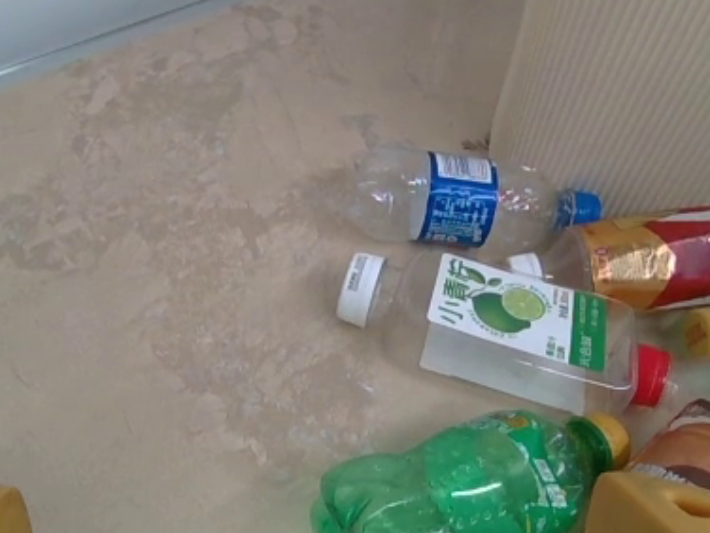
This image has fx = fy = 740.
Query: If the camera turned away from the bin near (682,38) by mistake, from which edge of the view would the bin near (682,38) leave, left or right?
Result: right
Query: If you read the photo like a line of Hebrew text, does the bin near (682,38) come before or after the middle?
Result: before
